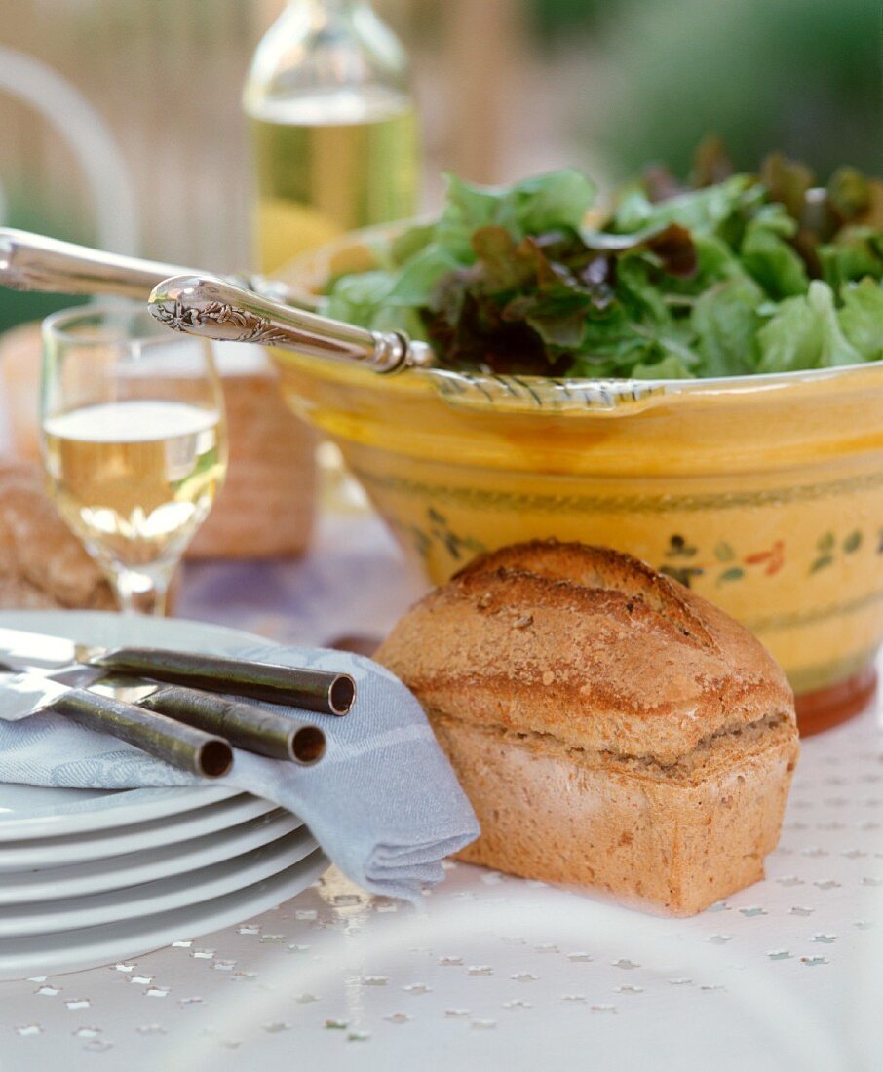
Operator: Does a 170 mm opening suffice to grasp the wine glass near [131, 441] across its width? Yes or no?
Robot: yes
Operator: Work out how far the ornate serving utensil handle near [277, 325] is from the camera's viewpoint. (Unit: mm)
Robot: roughly 745 mm
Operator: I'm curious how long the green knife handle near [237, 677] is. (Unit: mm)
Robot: roughly 92 mm
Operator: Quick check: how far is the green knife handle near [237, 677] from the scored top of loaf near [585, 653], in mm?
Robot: roughly 122 mm
